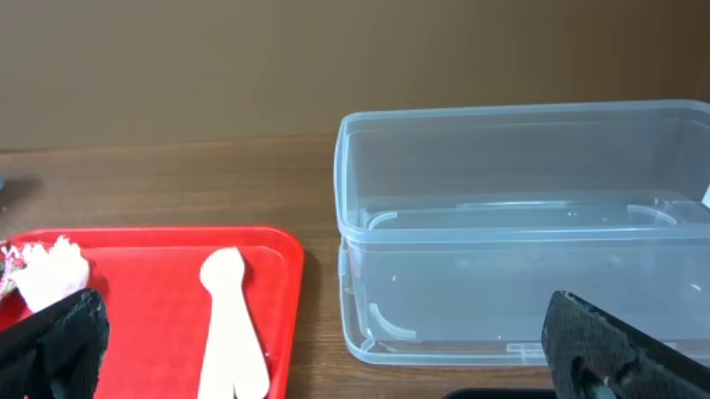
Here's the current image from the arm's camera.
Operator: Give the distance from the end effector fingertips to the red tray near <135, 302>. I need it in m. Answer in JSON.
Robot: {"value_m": 0.313}
